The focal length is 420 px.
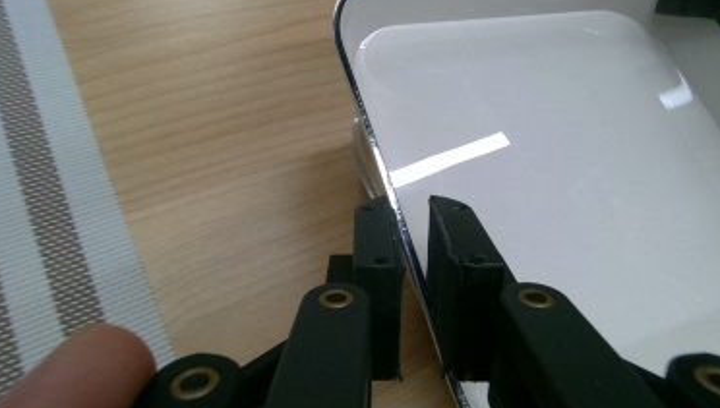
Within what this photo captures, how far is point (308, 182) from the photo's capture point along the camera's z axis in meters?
0.170

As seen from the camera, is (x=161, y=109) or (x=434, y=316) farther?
(x=161, y=109)

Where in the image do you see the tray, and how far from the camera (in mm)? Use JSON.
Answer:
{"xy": [562, 171], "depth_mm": 164}

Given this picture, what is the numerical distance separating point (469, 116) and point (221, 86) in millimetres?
105

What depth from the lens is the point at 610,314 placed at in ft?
0.447

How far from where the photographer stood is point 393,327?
0.260 ft

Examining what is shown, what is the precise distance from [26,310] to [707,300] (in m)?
0.228

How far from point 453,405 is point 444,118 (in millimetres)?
107

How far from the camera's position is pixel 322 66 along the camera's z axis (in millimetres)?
198

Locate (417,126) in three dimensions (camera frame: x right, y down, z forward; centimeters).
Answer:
(2.2, -3.0, 16.5)

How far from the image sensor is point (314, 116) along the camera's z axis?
0.607 feet

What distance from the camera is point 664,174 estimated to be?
16.8 cm

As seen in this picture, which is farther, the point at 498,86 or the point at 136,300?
the point at 498,86

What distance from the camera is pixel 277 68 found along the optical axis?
7.54 inches

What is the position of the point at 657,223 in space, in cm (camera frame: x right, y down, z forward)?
(11.7, 0.8, 16.0)

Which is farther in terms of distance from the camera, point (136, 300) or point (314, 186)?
point (314, 186)

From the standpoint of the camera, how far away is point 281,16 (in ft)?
0.676
